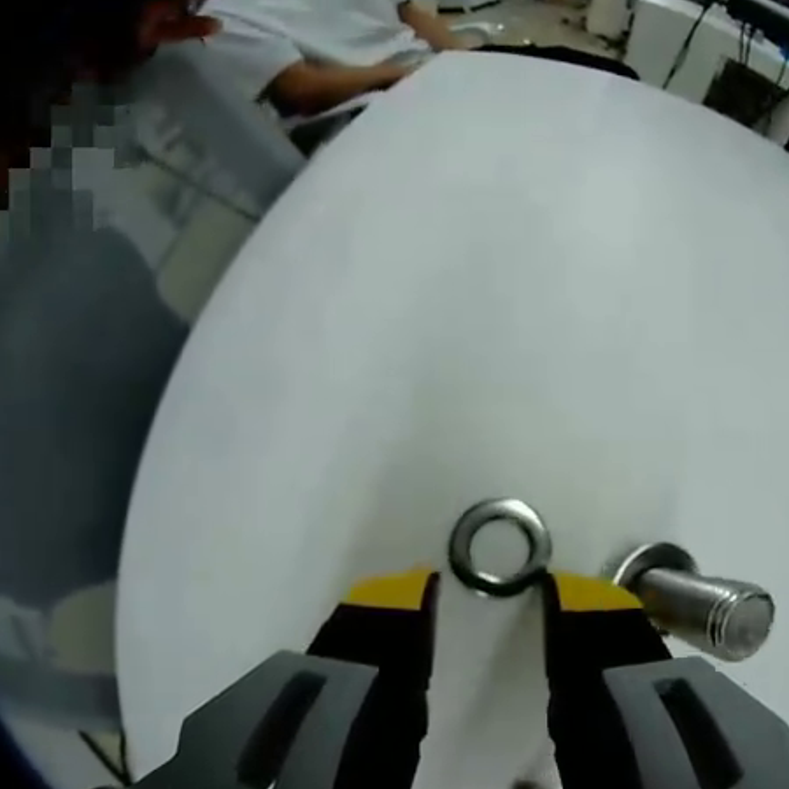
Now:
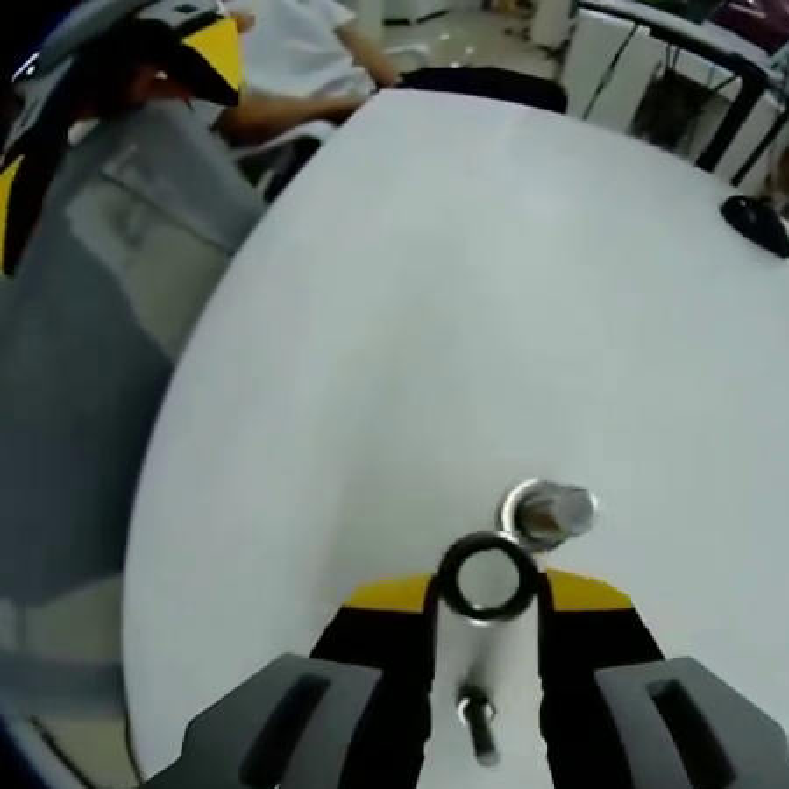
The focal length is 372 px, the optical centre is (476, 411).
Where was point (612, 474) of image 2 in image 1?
[736, 527]
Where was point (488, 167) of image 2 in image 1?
[573, 129]
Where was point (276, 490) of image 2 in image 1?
[286, 524]
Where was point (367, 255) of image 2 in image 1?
[425, 217]
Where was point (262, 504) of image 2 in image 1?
[267, 540]
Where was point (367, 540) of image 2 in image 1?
hidden
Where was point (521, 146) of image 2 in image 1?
[608, 111]
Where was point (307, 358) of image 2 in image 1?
[338, 347]
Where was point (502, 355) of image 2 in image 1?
[608, 357]
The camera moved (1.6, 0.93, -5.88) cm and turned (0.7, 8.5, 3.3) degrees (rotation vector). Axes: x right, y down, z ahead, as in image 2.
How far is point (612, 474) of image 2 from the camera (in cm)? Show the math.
In image 1: (736, 527)
Lens distortion: too large to triangulate
Depth ~ 19.5 cm
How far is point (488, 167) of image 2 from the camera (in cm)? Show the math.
In image 1: (573, 129)
Lens distortion: too large to triangulate
Depth ~ 26.8 cm
